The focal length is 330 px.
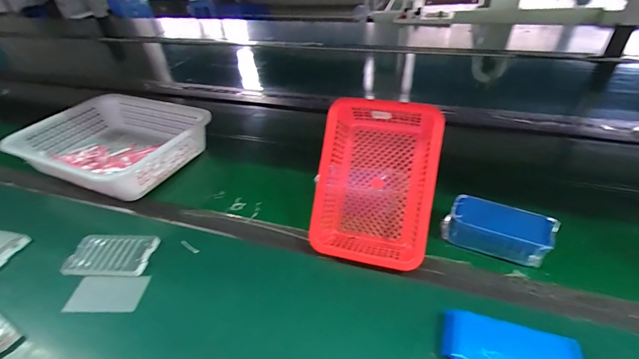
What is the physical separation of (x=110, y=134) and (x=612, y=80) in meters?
1.347

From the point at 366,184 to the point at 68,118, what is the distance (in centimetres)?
57.8

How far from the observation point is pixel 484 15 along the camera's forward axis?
1.328m

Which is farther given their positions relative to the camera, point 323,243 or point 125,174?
point 125,174

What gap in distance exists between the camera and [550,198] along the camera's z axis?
0.896 m

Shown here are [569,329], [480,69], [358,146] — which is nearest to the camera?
[569,329]

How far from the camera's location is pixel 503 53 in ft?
3.389

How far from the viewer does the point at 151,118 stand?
687mm

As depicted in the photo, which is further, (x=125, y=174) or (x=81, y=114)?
(x=81, y=114)

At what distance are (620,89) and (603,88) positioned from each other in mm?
39

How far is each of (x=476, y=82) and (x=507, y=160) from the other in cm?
85.9

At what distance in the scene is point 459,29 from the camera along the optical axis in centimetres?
136.7

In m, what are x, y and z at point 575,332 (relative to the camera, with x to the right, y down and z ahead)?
(0.294, 0.176, 0.374)

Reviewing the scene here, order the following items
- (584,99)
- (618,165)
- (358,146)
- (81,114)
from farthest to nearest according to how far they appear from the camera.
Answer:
1. (584,99)
2. (618,165)
3. (81,114)
4. (358,146)

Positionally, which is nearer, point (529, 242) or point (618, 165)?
point (529, 242)

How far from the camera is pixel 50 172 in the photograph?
56.7 centimetres

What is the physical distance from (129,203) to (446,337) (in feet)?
1.766

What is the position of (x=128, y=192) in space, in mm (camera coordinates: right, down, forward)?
(-326, 23, 556)

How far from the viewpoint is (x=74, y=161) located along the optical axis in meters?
0.622

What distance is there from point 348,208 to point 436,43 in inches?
47.90

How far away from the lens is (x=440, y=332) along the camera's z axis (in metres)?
0.375

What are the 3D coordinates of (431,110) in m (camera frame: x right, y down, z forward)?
(0.146, -0.090, 0.424)

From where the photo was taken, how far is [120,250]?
47.8 cm
